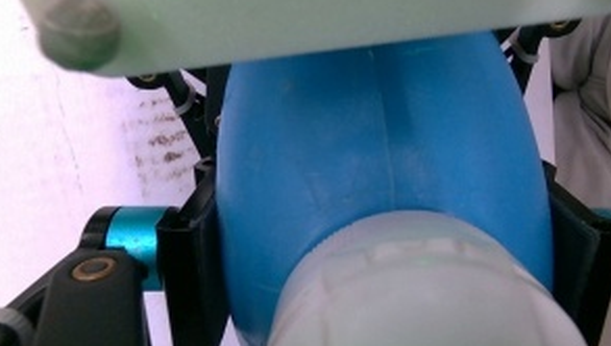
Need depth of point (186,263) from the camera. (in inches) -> approx. 3.1 in
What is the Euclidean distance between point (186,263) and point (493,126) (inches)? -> approx. 2.3 in
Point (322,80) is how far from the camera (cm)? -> approx. 7.8 cm
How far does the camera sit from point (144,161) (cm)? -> approx. 28.5 cm
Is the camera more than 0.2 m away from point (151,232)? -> no
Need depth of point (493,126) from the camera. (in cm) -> approx. 7.7 cm
